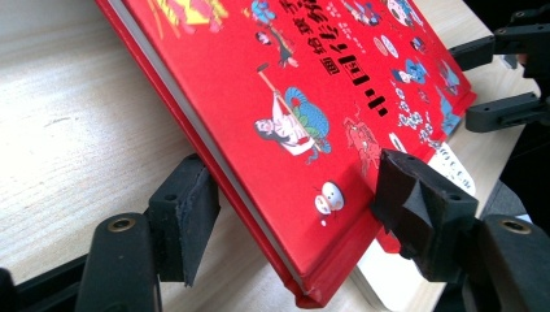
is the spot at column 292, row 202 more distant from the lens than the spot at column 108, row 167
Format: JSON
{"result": false}
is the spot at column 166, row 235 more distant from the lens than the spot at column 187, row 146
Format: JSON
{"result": false}
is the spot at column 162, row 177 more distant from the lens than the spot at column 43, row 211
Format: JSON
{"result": true}
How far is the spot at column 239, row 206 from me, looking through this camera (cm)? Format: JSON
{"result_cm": 8.2}
